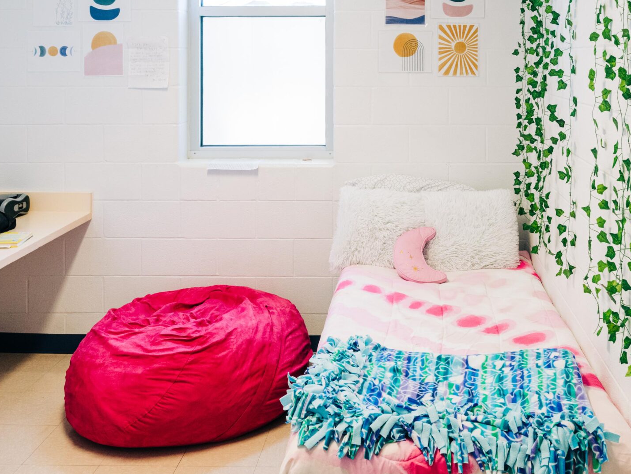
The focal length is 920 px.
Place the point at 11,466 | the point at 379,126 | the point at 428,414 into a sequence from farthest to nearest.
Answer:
1. the point at 379,126
2. the point at 11,466
3. the point at 428,414

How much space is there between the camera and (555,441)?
2073mm

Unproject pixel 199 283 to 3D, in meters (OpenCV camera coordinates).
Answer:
(-0.56, 0.23, 4.46)

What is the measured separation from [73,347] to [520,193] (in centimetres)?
228

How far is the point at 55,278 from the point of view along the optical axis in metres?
4.51

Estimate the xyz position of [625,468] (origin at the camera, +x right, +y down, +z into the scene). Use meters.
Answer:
(0.72, 0.54, 2.08)

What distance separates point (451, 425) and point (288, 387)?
158 centimetres

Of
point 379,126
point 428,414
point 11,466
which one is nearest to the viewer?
point 428,414

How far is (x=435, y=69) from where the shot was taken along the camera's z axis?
4232mm

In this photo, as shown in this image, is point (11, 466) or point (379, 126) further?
point (379, 126)

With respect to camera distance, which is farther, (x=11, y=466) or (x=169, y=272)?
(x=169, y=272)

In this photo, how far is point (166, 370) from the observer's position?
336 cm

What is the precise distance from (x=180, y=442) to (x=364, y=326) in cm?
85

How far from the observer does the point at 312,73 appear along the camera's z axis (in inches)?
178

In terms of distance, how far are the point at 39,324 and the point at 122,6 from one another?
1.58 m

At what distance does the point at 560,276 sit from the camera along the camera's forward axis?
3312mm

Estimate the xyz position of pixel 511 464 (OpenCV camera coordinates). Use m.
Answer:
(0.45, 0.52, 2.08)

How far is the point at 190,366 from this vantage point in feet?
11.1

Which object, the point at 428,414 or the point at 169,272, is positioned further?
the point at 169,272

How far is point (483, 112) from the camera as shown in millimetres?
4249

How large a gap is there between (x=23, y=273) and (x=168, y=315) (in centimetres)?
103

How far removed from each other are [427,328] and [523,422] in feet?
3.15

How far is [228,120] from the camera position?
4.58 meters
